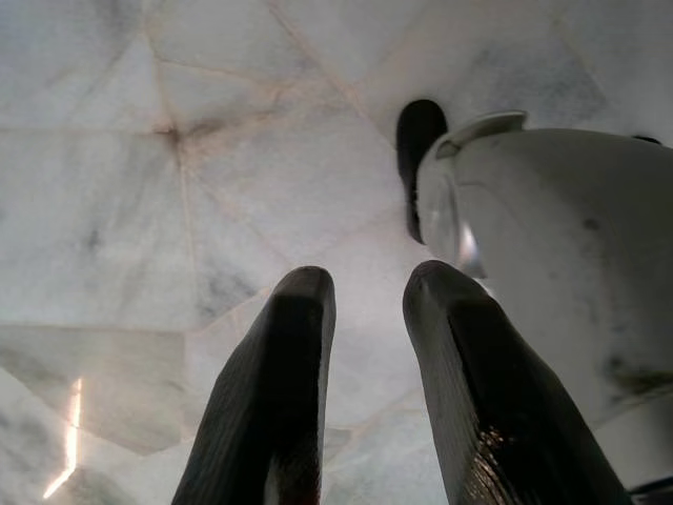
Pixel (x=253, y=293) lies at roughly 68.2 cm from the camera.
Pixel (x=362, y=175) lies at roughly 61.9 cm from the camera.
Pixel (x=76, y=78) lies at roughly 61.0 cm from the camera.
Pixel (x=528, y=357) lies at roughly 6.5 cm from the camera.
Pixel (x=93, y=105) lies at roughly 62.0 cm from the camera.
